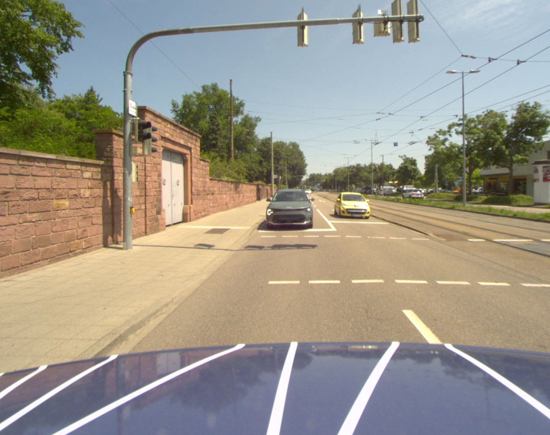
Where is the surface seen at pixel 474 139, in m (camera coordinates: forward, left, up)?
(32.37, -23.00, 8.87)

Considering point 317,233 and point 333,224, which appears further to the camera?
point 333,224

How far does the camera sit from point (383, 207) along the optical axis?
82.3ft

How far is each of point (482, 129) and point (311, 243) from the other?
3711 cm

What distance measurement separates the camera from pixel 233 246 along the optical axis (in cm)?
897

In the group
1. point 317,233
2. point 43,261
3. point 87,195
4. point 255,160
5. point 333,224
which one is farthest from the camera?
point 255,160

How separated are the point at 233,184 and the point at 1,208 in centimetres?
1581

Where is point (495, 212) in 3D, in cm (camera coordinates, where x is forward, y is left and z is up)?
(1712, -1320, 28)

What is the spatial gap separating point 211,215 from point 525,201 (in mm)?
29897

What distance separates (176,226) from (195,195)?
174cm

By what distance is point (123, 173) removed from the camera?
8.31 m

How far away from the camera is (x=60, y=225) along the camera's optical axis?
6.41 metres

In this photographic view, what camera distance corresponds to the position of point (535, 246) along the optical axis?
8.26 meters

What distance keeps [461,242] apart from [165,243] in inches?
355

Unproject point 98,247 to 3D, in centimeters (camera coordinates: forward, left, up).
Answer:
(754, 418, -68)

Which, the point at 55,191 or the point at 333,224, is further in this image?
the point at 333,224

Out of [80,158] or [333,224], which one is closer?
[80,158]

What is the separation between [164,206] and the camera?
11315mm

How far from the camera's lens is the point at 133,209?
8847mm

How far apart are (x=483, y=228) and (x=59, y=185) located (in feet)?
46.8

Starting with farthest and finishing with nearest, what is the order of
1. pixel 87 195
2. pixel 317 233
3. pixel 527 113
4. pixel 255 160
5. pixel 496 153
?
pixel 255 160 > pixel 496 153 > pixel 527 113 > pixel 317 233 > pixel 87 195

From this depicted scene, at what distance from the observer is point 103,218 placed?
303 inches

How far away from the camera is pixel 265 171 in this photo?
6092 centimetres
